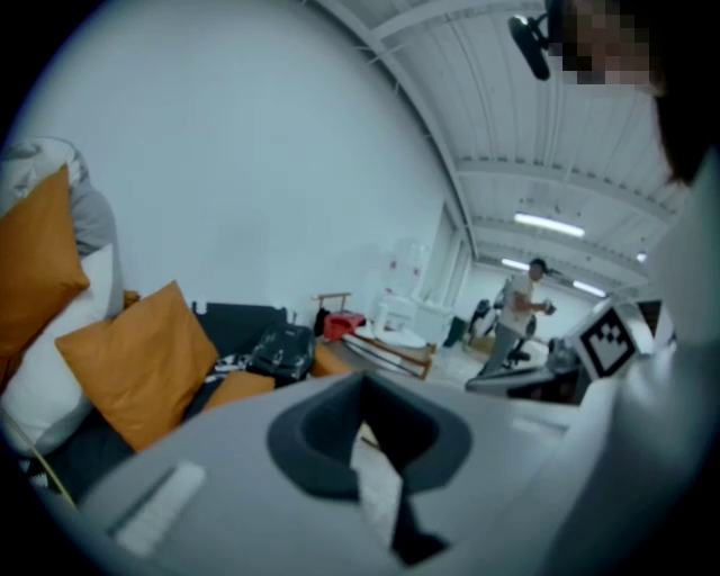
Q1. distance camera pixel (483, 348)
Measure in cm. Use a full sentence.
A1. Looking through the camera, pixel (483, 348) is about 332 centimeters away.

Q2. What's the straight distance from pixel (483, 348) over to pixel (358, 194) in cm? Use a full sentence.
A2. The Euclidean distance from pixel (483, 348) to pixel (358, 194) measures 414 centimeters.

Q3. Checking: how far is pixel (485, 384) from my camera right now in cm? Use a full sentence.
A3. In camera coordinates, pixel (485, 384) has a depth of 13 centimeters.

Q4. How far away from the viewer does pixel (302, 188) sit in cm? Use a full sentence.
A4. From where the picture was taken, pixel (302, 188) is about 81 centimeters away.

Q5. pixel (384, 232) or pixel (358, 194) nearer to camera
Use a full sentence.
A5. Of pixel (384, 232) and pixel (358, 194), the shallower in depth is pixel (358, 194).

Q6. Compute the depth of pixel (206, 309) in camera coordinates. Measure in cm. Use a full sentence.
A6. From where the picture was taken, pixel (206, 309) is about 59 centimeters away.

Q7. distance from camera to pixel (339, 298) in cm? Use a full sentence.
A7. From the lens, pixel (339, 298) is about 123 centimeters away.

